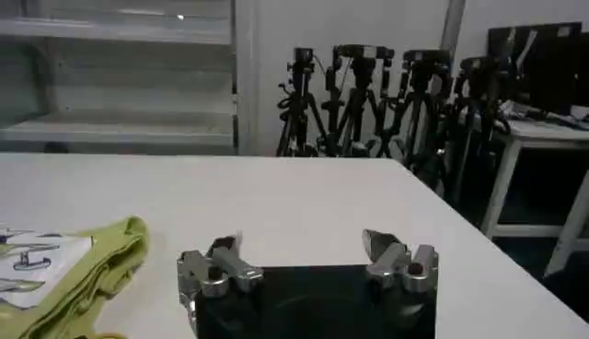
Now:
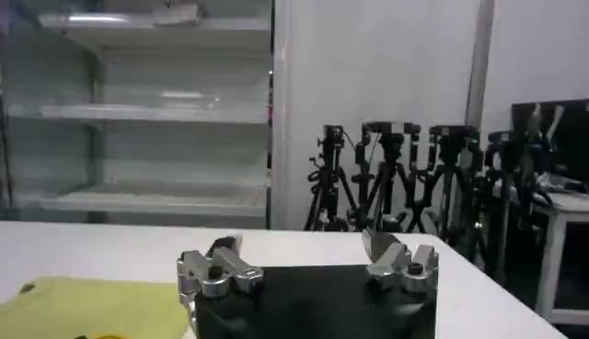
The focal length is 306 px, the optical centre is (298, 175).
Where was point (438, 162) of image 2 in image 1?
[409, 89]
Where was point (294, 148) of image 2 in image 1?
[264, 74]
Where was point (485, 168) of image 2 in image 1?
[454, 95]
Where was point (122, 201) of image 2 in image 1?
[81, 130]
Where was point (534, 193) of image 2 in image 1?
[495, 121]
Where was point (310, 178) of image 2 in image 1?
[280, 105]
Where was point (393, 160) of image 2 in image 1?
[364, 87]
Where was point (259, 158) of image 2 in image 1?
[223, 84]
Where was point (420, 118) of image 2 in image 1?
[395, 40]
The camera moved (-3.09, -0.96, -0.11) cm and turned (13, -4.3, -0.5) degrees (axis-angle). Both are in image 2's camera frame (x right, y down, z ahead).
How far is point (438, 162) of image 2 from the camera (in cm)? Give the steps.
Same point in image 1: (409, 89)
Lens distortion: small
Without the rotation = (409, 89) rotated by (-13, 4.3, 0.5) degrees = (432, 160)
Shift in x = 432 - 438 = -6 px, too small to triangulate
Depth by eye ≈ 149.8 cm
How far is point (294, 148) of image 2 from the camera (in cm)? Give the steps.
Same point in image 1: (264, 74)
Lens distortion: small
Without the rotation = (264, 74) rotated by (-13, 4.3, 0.5) degrees = (289, 147)
Shift in x = 289 - 294 = -5 px, too small to triangulate
Depth by eye ≈ 169.5 cm
